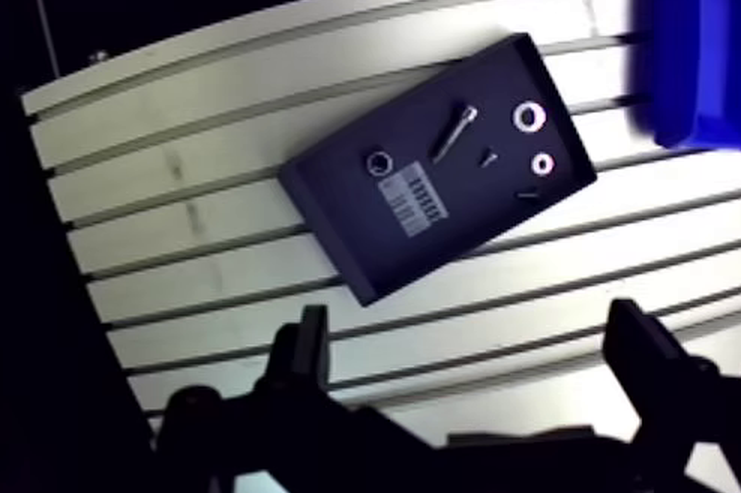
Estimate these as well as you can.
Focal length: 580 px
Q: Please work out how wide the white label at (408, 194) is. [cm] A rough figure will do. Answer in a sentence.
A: The physical width of the white label at (408, 194) comes out to 4 cm.
